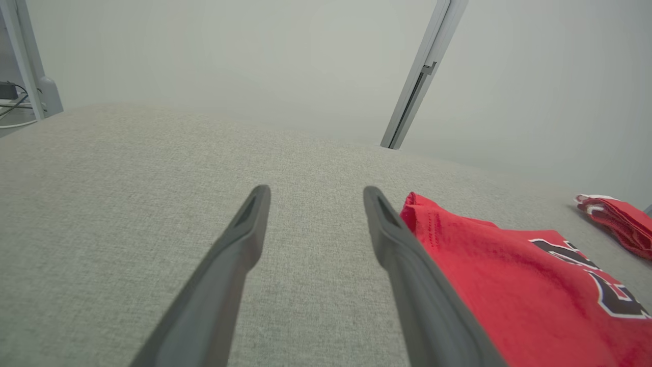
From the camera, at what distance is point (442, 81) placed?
67.8 cm

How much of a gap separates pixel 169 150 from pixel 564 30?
0.918m

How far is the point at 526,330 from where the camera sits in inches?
6.80

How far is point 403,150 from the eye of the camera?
0.797 m

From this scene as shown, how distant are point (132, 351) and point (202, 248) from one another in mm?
73

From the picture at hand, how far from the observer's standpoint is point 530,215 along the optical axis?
13.78 inches

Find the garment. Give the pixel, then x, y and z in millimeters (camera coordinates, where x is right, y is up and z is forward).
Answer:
(510, 276), at (153, -84, 202)

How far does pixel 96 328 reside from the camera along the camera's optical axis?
0.436 feet

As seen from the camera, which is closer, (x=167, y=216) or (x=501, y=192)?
(x=167, y=216)

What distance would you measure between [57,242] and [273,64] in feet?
1.936

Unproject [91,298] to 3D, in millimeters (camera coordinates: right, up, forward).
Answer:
(-142, -75, 144)

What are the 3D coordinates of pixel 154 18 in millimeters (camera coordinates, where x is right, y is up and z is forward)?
(-416, 379, 584)

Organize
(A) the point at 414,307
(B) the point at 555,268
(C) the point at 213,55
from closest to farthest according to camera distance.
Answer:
(A) the point at 414,307 < (B) the point at 555,268 < (C) the point at 213,55

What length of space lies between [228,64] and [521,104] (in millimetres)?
826

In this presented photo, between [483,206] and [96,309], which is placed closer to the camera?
[96,309]

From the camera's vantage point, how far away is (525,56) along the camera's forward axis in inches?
25.17

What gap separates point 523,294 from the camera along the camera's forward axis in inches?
7.55

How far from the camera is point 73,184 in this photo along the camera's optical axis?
0.214 metres
